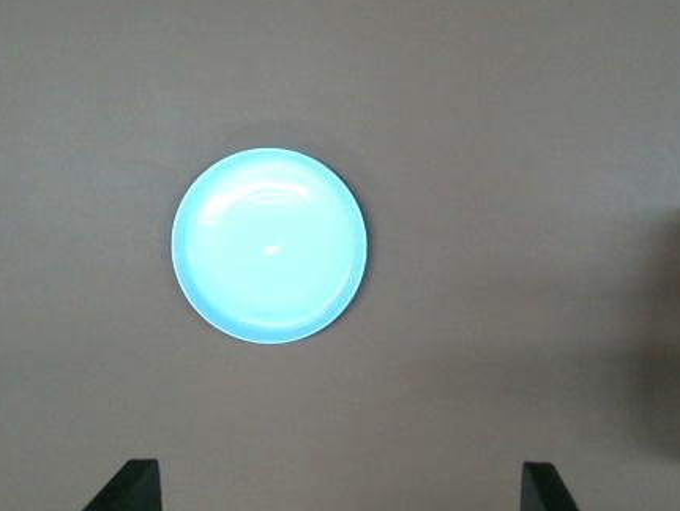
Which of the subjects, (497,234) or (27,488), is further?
(27,488)

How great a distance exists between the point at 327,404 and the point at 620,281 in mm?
314

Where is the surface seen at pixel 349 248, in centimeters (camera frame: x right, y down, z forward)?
(1.0, -0.7, 58.9)

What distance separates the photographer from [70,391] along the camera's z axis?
624mm

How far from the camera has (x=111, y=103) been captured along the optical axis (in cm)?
60.7

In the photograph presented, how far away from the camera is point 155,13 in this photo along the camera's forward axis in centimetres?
60.0

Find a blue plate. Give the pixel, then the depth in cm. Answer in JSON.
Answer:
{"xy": [270, 248], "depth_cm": 59.7}

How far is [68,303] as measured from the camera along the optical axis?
0.62m

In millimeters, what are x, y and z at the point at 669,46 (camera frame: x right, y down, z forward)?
(318, -202, 570)

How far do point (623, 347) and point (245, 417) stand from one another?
15.08 inches

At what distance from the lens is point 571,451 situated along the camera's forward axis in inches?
23.44

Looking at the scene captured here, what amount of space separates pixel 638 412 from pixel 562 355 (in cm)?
9.7

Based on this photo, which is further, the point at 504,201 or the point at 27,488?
the point at 27,488

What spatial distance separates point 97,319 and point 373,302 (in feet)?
0.90

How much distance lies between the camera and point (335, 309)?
0.59 meters

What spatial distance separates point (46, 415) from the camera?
627mm

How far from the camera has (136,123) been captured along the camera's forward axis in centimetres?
60.6
